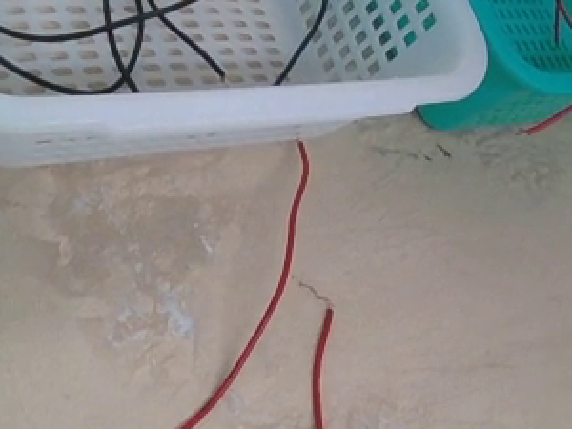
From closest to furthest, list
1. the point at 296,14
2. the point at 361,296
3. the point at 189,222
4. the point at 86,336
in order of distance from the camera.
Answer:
the point at 86,336, the point at 189,222, the point at 361,296, the point at 296,14

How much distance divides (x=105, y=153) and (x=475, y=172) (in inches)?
9.64

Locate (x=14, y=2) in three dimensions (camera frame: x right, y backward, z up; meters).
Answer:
(-0.139, -0.381, 0.108)

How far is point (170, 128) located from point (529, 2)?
0.414 metres

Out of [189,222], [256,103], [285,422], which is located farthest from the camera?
[189,222]

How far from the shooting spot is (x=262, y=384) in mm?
355

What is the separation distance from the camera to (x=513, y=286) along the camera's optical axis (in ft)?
1.484

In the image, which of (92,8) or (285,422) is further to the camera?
(92,8)

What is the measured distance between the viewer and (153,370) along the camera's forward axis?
0.336 m

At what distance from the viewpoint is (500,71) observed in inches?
14.96

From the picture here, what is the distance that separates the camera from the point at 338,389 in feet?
1.219

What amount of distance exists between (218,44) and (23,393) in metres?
0.220

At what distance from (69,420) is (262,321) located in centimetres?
9.6

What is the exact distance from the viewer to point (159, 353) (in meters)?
0.340

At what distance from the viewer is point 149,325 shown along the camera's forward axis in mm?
345

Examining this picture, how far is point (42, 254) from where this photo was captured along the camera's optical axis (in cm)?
33.8

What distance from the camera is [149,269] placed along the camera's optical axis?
356 millimetres

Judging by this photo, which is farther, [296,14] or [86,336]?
[296,14]

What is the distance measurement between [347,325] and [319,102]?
0.446ft

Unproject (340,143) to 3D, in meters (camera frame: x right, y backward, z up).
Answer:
(0.032, -0.443, 0.042)

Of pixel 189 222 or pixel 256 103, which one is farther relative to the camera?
pixel 189 222

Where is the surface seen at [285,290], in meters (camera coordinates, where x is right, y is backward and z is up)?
(0.000, -0.383, -0.039)

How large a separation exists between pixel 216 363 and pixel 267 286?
0.050 meters
